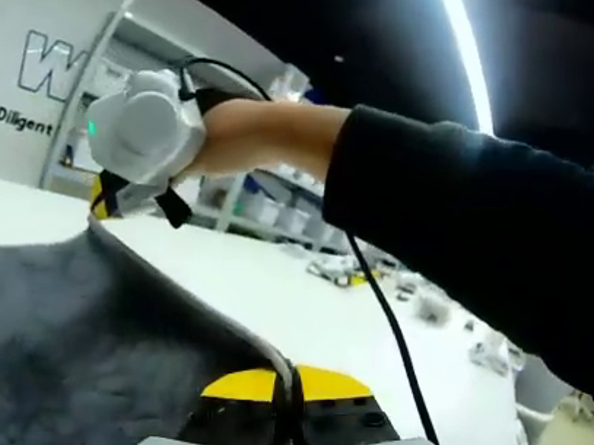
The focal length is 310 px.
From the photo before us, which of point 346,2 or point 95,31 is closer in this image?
point 95,31

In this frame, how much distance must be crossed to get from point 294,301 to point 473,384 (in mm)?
447

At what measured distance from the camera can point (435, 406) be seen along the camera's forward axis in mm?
368

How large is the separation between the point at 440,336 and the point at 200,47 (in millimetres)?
3010

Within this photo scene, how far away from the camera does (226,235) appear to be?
1.27m

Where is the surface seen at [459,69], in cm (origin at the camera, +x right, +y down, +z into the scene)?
(169.1, -158.8, 261.2)

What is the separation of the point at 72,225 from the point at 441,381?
82.5 centimetres

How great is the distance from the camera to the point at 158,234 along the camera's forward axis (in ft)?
2.71

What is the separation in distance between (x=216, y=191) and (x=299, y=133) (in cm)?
310.2

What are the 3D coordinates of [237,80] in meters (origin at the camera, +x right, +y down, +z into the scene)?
(-0.487, -1.182, 2.362)

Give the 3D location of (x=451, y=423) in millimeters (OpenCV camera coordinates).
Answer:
(219, 277, 324)

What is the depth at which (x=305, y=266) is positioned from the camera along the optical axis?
4.101ft

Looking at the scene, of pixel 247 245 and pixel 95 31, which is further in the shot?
pixel 95 31

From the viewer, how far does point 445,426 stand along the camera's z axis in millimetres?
314

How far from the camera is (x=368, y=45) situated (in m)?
2.81

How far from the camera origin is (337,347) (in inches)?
19.92

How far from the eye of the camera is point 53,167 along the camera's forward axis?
1.48 metres

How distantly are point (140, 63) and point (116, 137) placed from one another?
267.4cm

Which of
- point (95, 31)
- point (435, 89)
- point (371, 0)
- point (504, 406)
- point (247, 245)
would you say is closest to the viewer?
point (504, 406)

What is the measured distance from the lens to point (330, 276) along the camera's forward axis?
1.12m

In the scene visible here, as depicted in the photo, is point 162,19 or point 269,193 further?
point 269,193

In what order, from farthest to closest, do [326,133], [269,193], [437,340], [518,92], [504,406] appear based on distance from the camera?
[269,193] → [518,92] → [437,340] → [504,406] → [326,133]

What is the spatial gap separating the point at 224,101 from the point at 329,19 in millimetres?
2996
